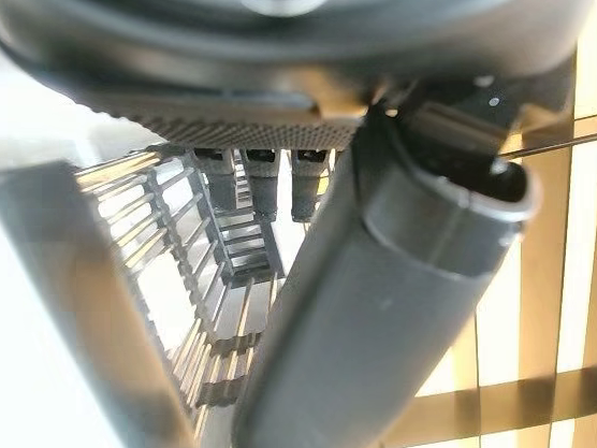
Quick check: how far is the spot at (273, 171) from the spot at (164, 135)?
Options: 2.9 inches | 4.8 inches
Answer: 2.9 inches
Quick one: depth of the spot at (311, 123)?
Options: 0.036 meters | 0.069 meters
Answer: 0.069 meters
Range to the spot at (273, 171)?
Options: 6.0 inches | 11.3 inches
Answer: 6.0 inches
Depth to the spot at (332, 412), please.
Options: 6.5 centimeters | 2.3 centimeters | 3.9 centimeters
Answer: 6.5 centimeters
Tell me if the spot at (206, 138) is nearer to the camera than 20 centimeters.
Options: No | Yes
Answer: Yes
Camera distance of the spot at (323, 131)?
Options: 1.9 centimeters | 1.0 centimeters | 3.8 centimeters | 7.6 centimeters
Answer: 7.6 centimeters
